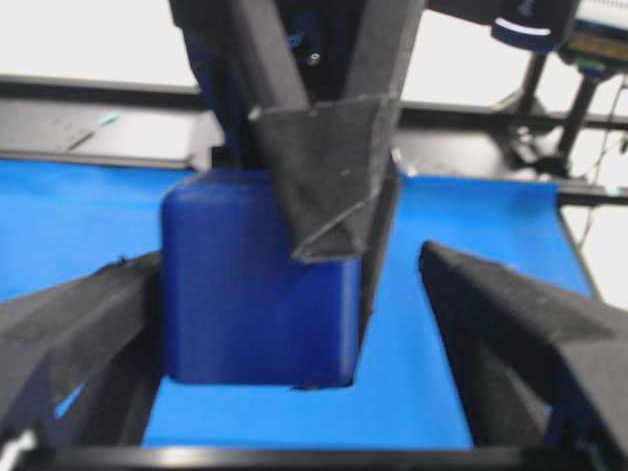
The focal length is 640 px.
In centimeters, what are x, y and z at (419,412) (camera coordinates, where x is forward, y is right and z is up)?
(49.0, 8.1, -13.6)

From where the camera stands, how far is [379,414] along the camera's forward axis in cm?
48.5

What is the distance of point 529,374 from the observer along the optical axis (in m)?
0.10

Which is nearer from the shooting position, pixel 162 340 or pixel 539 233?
pixel 162 340

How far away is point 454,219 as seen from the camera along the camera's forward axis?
66.3 cm

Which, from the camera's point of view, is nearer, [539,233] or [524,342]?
[524,342]

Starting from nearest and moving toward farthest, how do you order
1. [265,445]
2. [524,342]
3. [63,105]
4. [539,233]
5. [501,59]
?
1. [524,342]
2. [265,445]
3. [539,233]
4. [63,105]
5. [501,59]

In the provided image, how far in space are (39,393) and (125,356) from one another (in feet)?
0.15

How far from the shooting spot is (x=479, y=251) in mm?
631

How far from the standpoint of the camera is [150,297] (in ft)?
0.43

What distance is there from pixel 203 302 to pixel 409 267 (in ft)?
1.62

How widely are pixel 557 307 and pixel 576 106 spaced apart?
27.04 inches

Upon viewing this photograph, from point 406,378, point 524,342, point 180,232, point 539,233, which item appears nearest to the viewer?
point 524,342

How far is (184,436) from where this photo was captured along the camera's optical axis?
45.8cm

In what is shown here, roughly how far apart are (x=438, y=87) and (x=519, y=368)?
0.84 m

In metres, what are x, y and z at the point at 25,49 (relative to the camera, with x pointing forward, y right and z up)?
(0.896, -0.412, 0.266)

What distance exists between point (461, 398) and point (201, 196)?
70mm

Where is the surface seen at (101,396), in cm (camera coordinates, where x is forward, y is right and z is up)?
(13.0, -4.4, -3.3)

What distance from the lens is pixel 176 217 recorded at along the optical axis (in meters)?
0.12

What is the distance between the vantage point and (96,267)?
22.52 inches

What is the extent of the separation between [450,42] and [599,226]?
0.46 metres

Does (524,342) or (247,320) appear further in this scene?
(247,320)

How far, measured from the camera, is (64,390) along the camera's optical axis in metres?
0.10
